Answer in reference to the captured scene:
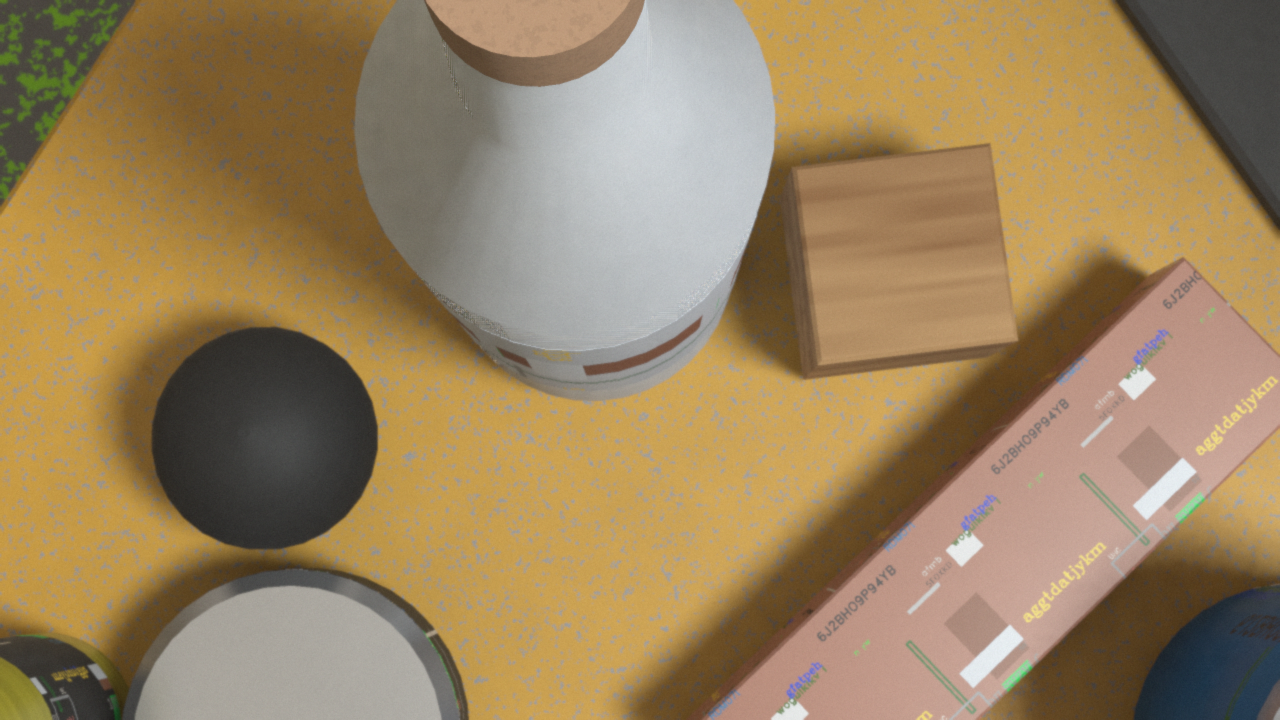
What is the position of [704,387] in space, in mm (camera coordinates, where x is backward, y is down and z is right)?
(-558, 7, 17)

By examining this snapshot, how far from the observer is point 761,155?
0.370m

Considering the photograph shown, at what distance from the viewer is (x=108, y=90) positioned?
1.855 feet

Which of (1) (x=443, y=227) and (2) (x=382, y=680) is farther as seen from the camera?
(2) (x=382, y=680)

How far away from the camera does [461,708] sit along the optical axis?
0.528m

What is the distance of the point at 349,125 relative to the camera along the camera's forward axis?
56.4 cm

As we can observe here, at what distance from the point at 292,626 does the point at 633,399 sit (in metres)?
0.109

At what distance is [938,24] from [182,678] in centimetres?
26.3

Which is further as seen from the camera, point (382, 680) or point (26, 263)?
point (26, 263)

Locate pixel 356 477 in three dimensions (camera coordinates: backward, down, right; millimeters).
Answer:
(-518, 29, -71)

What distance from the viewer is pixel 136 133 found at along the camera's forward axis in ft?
1.851

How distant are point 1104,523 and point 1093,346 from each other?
4.4 centimetres

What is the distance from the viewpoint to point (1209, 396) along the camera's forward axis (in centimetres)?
52.0

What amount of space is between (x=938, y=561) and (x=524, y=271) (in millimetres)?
198

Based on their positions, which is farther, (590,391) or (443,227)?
(590,391)

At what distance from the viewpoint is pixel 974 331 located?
50.9cm

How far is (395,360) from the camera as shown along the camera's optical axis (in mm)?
559
